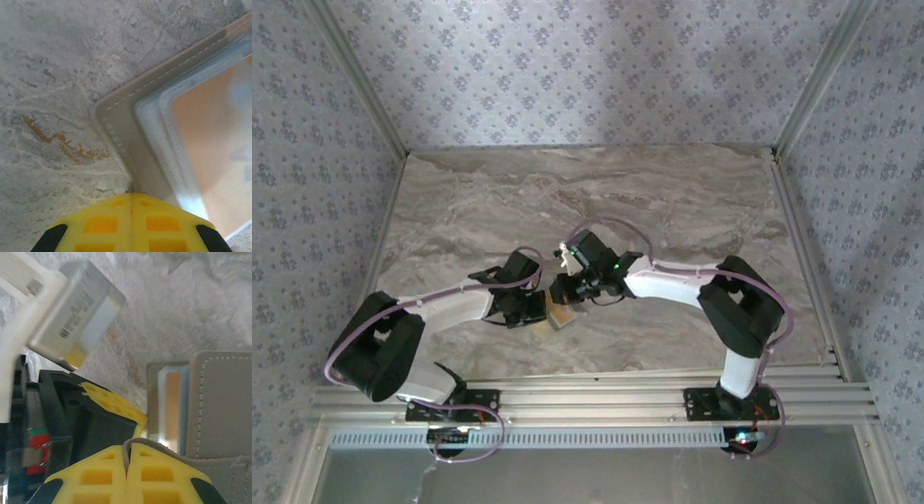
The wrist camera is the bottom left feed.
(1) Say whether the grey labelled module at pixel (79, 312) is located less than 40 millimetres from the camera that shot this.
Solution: No.
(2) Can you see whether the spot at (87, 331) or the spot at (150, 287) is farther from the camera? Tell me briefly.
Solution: The spot at (150, 287).
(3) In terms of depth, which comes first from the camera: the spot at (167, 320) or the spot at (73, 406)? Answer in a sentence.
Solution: The closer one is the spot at (73, 406).
